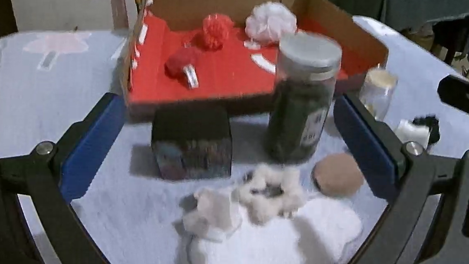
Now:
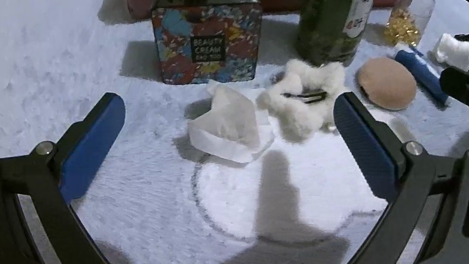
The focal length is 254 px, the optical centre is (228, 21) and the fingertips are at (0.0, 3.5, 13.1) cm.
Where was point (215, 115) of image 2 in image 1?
[200, 213]
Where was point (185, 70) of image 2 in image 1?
[178, 172]
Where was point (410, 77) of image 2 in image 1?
[357, 171]
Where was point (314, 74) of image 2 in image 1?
[275, 176]
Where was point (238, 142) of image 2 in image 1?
[217, 228]
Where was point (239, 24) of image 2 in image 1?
[216, 149]
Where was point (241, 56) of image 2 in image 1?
[219, 165]
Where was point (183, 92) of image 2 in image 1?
[178, 188]
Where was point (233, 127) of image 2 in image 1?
[212, 219]
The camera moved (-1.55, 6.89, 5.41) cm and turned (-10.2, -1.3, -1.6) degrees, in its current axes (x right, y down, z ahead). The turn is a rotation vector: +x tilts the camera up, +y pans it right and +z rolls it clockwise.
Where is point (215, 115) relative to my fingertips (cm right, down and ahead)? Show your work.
In image 1: (200, 213)
Lens distortion: too large to triangulate
Depth ≈ 12.8 cm
Right of the camera ≈ -0.7 cm
Down from the camera ≈ 5.0 cm
Offset = (right, down, depth) - fingertips = (-0.7, 5.0, 12.8) - (0.0, 3.5, 13.1) = (-0.7, 1.5, -0.3) cm
Would closing now pinch that exact spot? maybe
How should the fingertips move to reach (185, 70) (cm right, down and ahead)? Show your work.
In image 1: (178, 172)
Lens distortion: too large to triangulate
Depth ≈ 17.2 cm
Right of the camera = (x - centre x) × depth / focal length = (185 - 228) × 17.2 / 254 = -2.9 cm
Down from the camera = (y - centre y) × depth / focal length = (70 - 21) × 17.2 / 254 = 3.3 cm
Offset = (right, down, depth) - fingertips = (-2.9, 3.3, 17.2) - (0.0, 3.5, 13.1) = (-2.9, -0.2, 4.1) cm
Would closing now pinch that exact spot? no
